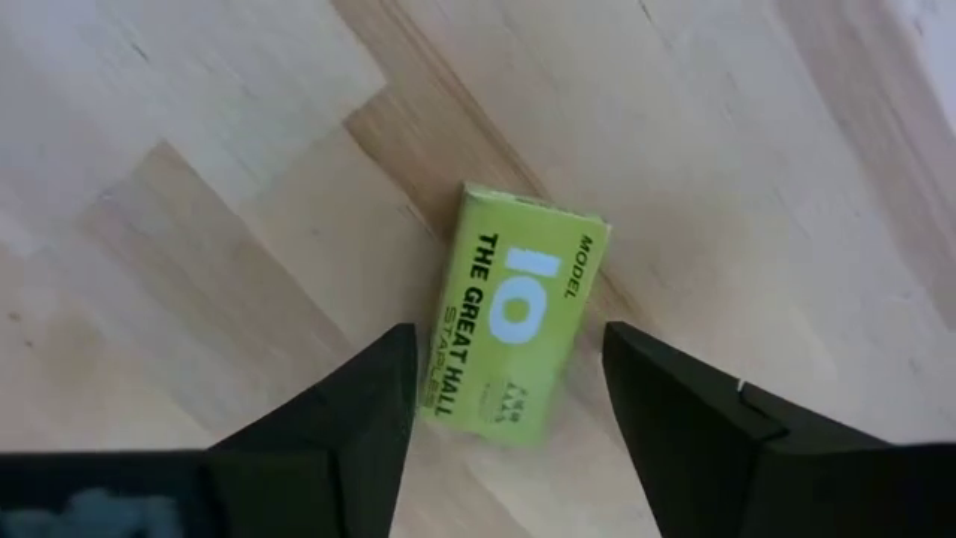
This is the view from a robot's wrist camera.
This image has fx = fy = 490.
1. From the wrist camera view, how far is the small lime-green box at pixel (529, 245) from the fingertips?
2.8 cm
